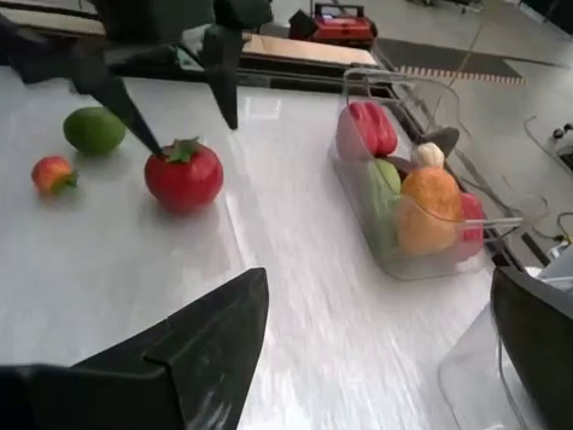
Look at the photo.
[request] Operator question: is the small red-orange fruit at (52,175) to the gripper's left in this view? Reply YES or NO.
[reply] YES
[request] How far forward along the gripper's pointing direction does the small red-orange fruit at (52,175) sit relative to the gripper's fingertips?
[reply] 24.4cm or so.
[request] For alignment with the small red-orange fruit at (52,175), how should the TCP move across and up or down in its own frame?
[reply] You'd move 27.4cm to the left and 2.8cm down.
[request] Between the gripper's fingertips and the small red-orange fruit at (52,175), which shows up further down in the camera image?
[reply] In the camera image, the gripper's fingertips appear further down.
